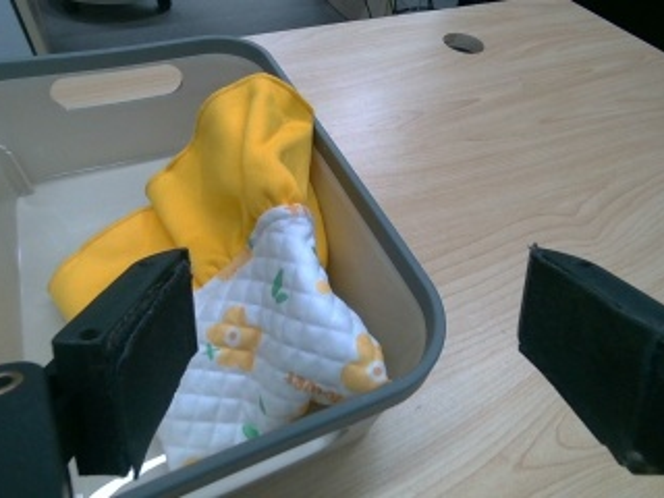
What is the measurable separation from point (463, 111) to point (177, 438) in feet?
1.249

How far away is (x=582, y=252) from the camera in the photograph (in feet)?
1.118

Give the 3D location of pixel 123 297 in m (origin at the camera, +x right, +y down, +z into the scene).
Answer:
(-0.035, 0.008, 0.074)

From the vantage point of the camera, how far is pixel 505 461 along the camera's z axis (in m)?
0.237

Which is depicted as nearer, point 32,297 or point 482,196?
point 32,297

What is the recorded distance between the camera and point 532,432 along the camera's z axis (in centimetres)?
24.9

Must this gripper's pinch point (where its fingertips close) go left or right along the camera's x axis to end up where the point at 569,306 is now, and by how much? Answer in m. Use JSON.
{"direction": "right", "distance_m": 0.038}

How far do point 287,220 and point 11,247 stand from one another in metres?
0.192

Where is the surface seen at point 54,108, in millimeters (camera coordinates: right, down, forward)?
(-181, -92, 284)

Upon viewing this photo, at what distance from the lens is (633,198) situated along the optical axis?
0.388 meters

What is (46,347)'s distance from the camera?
0.781 ft

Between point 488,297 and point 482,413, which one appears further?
point 488,297

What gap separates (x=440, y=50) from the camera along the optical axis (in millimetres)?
516

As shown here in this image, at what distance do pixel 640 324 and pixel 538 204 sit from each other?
1.072ft

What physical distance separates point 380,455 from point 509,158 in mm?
284

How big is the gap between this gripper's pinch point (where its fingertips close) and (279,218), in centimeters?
9.3

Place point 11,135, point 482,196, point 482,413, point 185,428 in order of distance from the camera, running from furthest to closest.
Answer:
1. point 482,196
2. point 11,135
3. point 482,413
4. point 185,428

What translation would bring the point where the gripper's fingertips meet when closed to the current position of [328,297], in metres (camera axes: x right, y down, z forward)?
(-0.006, 0.013, 0.072)

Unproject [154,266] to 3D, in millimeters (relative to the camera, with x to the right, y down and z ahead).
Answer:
(-34, 3, 86)

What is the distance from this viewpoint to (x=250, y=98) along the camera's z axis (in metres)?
0.222

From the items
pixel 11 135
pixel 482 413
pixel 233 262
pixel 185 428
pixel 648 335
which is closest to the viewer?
pixel 648 335

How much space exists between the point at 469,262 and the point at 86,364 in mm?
290

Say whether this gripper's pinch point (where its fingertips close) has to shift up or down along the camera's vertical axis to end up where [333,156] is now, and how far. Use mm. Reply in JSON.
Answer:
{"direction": "up", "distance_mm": 56}

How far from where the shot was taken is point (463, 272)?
314 millimetres

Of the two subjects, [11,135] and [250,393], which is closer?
[250,393]

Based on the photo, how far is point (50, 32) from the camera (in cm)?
138.3

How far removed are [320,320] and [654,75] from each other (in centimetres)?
56.9
